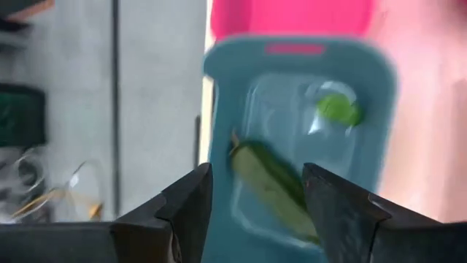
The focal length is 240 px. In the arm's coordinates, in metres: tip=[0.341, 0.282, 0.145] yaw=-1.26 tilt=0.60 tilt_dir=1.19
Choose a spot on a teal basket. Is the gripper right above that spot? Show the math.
Teal basket: at (274, 74)
Going straight down, the gripper lands at: (313, 155)
Gap right in the image ≈ -0.035 m
Gap up in the image ≈ 0.083 m
Image right, in the arm's axes = (cos(yaw), sin(yaw)) = (cos(-1.26), sin(-1.26)) = (0.306, -0.952)
Image up, in the arm's axes = (-sin(yaw), cos(yaw)) = (0.952, 0.306)
Move = gap right · image right + gap up · image up = -0.035 · (0.306, -0.952) + 0.083 · (0.952, 0.306) = (0.068, 0.059) m
New position = tip + move = (0.341, 0.282) + (0.068, 0.059) = (0.409, 0.341) m
Distance to move = √(0.068² + 0.059²) = 0.090 m
Lined up (within 0.02 m)? 0.090 ≥ 0.02, so no
